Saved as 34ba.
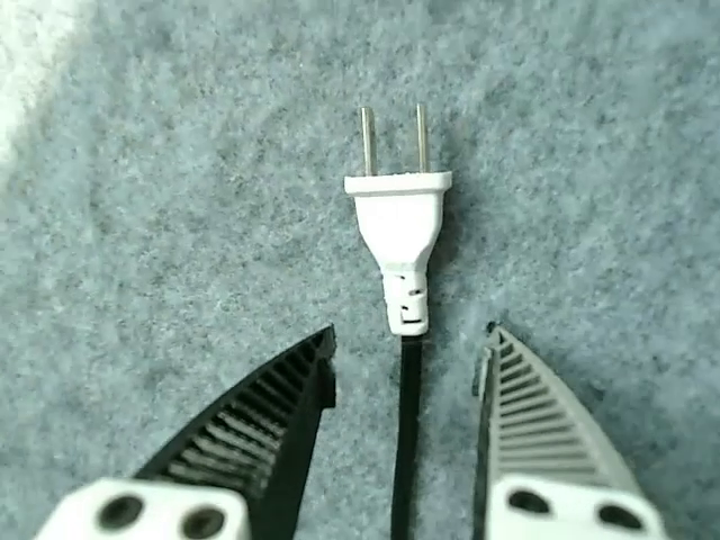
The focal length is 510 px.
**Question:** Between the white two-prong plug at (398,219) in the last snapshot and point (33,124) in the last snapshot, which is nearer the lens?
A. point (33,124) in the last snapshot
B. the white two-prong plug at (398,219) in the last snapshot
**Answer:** B. the white two-prong plug at (398,219) in the last snapshot

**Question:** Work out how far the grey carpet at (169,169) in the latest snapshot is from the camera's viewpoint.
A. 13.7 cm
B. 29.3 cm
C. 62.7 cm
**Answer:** A. 13.7 cm

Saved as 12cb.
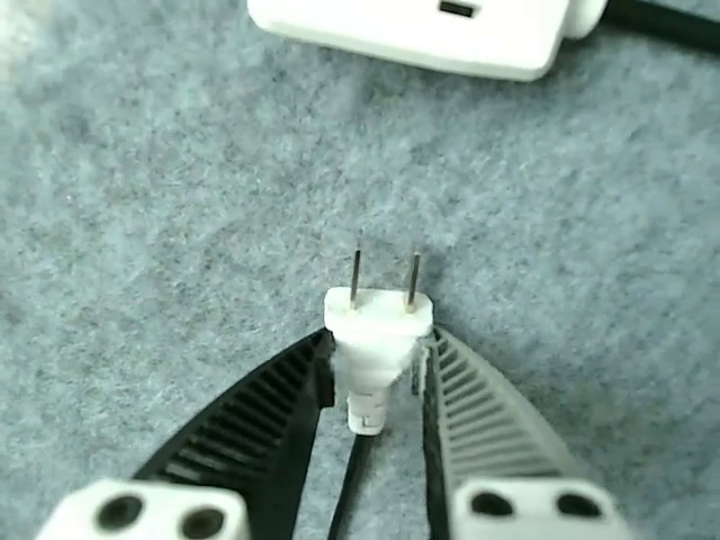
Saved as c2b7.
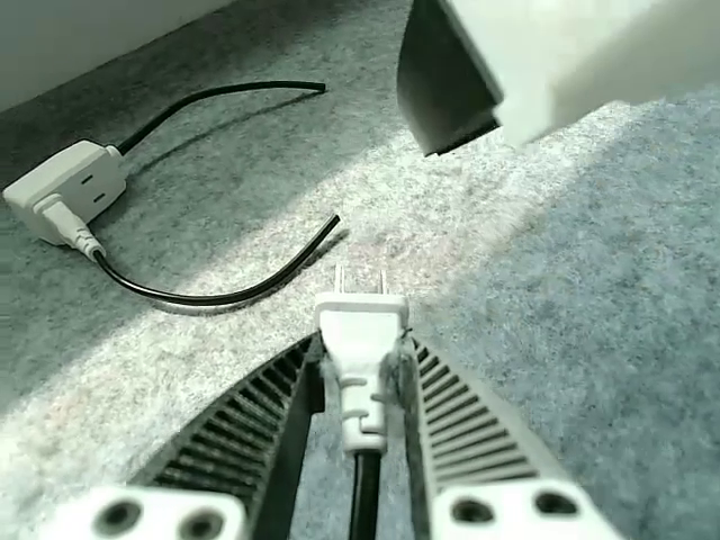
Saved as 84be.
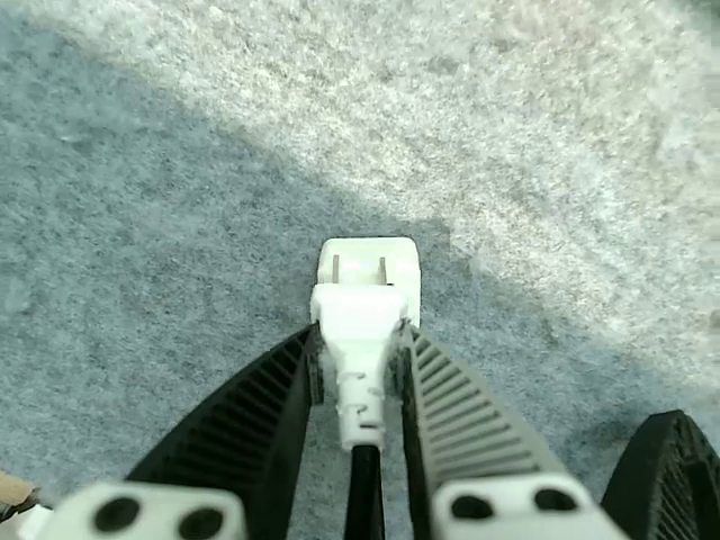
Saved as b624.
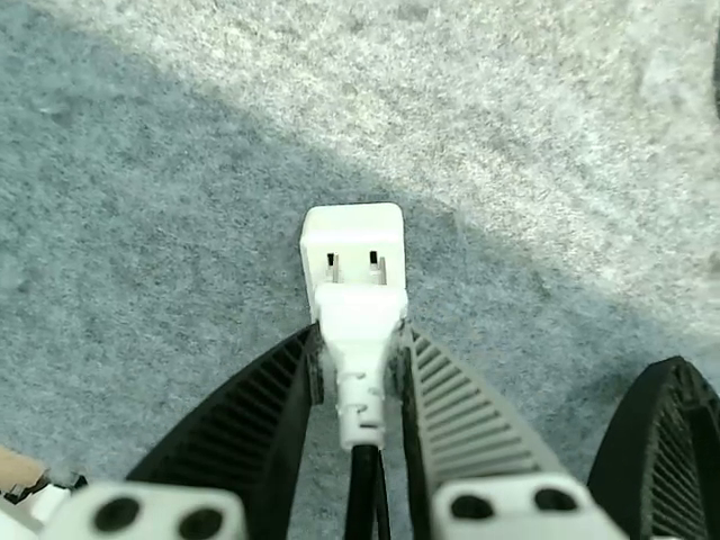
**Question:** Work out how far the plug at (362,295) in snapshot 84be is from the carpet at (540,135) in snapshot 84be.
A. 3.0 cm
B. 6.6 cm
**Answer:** B. 6.6 cm

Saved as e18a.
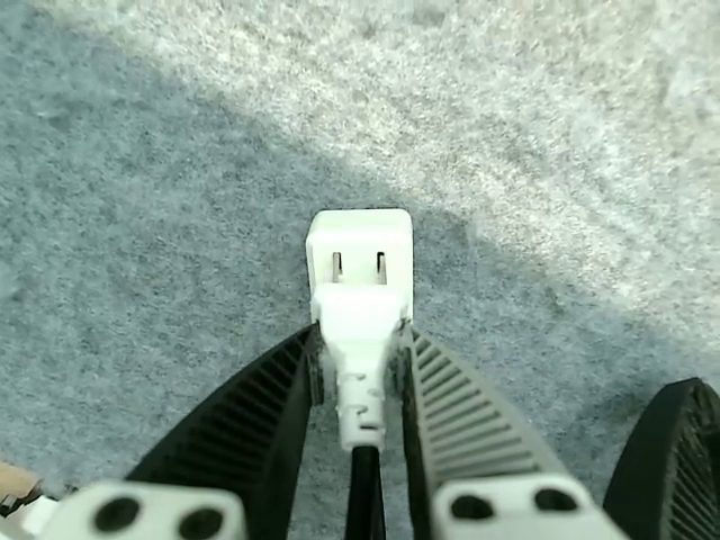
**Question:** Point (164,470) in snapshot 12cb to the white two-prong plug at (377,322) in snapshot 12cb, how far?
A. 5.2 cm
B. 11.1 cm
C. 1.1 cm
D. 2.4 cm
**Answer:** A. 5.2 cm

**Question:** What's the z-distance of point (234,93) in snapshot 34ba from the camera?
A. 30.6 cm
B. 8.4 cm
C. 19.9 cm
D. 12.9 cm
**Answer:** D. 12.9 cm

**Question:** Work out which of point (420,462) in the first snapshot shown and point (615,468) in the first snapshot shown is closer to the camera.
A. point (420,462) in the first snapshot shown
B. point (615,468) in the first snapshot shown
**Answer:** B. point (615,468) in the first snapshot shown

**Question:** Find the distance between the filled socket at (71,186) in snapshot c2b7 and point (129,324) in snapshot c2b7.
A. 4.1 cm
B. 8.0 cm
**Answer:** B. 8.0 cm

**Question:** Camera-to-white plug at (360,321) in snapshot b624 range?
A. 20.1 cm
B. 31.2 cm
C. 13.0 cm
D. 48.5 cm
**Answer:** C. 13.0 cm

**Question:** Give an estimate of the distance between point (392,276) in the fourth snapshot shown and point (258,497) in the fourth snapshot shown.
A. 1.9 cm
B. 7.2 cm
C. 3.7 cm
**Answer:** B. 7.2 cm

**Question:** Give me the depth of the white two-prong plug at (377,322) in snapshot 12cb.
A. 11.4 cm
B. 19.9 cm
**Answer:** A. 11.4 cm

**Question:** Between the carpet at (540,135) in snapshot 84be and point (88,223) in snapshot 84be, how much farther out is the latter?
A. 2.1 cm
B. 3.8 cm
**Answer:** A. 2.1 cm

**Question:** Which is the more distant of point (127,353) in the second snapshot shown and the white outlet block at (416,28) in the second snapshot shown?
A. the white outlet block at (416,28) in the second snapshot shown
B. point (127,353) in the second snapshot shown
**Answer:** B. point (127,353) in the second snapshot shown

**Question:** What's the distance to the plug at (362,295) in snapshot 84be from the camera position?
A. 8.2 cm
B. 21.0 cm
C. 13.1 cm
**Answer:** C. 13.1 cm

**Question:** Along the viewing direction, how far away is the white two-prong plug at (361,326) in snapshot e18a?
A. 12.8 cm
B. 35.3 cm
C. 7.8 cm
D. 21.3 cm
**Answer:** A. 12.8 cm

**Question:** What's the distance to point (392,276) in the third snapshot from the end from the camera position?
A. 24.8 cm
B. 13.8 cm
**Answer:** B. 13.8 cm

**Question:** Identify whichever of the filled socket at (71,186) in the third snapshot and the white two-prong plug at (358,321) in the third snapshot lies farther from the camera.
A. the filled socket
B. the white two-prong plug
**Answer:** A. the filled socket

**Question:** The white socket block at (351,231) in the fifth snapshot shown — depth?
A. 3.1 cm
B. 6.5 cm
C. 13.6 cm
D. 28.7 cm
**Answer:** C. 13.6 cm

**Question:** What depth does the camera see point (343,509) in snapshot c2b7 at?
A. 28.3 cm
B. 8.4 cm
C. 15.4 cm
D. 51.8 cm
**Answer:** C. 15.4 cm

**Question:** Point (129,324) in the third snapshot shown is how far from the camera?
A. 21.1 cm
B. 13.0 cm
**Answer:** A. 21.1 cm

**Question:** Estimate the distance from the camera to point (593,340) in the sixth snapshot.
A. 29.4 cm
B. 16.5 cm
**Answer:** B. 16.5 cm

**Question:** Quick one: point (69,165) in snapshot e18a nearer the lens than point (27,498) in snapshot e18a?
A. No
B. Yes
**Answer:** B. Yes

